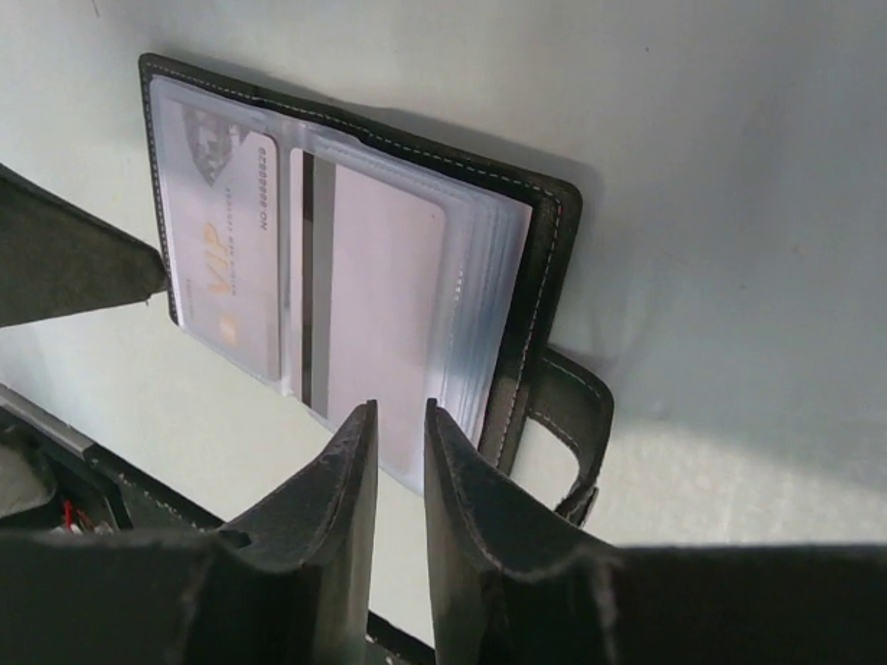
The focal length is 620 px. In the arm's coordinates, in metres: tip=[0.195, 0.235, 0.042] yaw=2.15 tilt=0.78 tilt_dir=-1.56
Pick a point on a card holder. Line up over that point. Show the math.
Card holder: pixel (368, 248)
Where the gripper would land: (448, 383)
Gap right in the image ≈ -0.027 m
Gap up in the image ≈ 0.031 m
Image right, in the arm's axes = (cos(yaw), sin(yaw)) = (cos(2.15), sin(2.15)) = (-0.547, 0.837)
Image up, in the arm's axes = (-sin(yaw), cos(yaw)) = (-0.837, -0.547)
Move = gap right * image right + gap up * image up = -0.027 * (-0.547, 0.837) + 0.031 * (-0.837, -0.547) = (-0.011, -0.040) m
Target = tip + move = (0.195, 0.235) + (-0.011, -0.040) = (0.184, 0.195) m
Length of the move = sqrt((-0.011)^2 + (-0.040)^2) = 0.041 m
Already lined up (within 0.02 m)? 0.041 >= 0.02, so no
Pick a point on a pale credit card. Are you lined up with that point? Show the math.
Pale credit card: pixel (215, 157)
Where the gripper would land: (448, 383)
Gap right in the image ≈ -0.092 m
Gap up in the image ≈ 0.044 m
Image right, in the arm's axes = (cos(yaw), sin(yaw)) = (cos(2.15), sin(2.15)) = (-0.547, 0.837)
Image up, in the arm's axes = (-sin(yaw), cos(yaw)) = (-0.837, -0.547)
Move = gap right * image right + gap up * image up = -0.092 * (-0.547, 0.837) + 0.044 * (-0.837, -0.547) = (0.013, -0.101) m
Target = tip + move = (0.195, 0.235) + (0.013, -0.101) = (0.208, 0.134) m
Length of the move = sqrt(0.013^2 + (-0.101)^2) = 0.102 m
Lined up (within 0.02 m)? 0.102 >= 0.02, so no
